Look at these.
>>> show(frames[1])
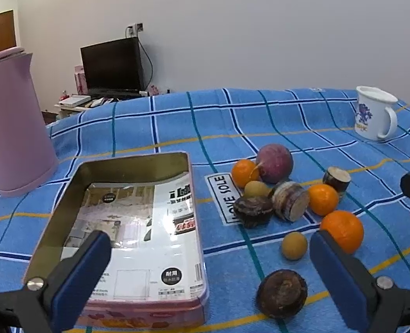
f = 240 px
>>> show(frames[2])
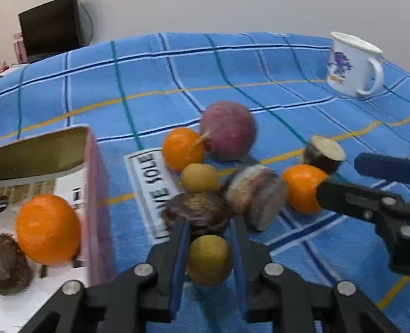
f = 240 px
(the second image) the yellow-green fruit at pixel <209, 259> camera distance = 11 centimeters
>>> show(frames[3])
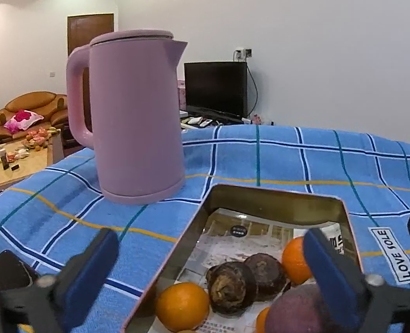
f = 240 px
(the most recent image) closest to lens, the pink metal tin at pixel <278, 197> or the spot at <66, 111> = the pink metal tin at pixel <278, 197>
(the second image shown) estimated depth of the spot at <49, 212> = 12 centimeters
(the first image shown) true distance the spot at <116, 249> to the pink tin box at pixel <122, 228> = 3 centimeters
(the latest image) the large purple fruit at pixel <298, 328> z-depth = 9 centimeters
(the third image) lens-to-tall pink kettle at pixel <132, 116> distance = 28 centimeters
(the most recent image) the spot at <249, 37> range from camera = 169 centimeters
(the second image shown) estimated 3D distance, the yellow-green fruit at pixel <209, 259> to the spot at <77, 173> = 14 centimeters
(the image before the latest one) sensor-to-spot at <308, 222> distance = 16 centimeters
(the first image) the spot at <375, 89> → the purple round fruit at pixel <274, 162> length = 36 centimeters
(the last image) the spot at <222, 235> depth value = 25 centimeters
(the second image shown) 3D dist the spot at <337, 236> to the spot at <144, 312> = 14 centimeters
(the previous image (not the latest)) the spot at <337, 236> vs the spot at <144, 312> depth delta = 8 centimeters
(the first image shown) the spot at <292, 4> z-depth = 108 centimeters
